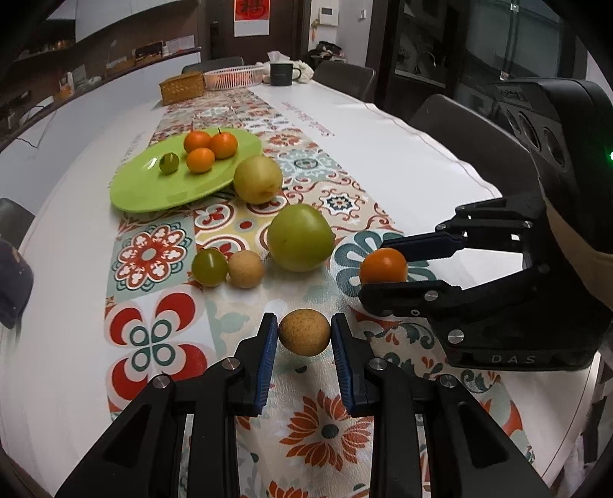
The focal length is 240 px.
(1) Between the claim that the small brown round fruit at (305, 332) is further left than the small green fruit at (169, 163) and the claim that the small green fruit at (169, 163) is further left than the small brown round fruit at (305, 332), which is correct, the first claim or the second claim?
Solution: The second claim
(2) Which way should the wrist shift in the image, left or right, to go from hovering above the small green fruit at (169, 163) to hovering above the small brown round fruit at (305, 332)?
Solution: Right
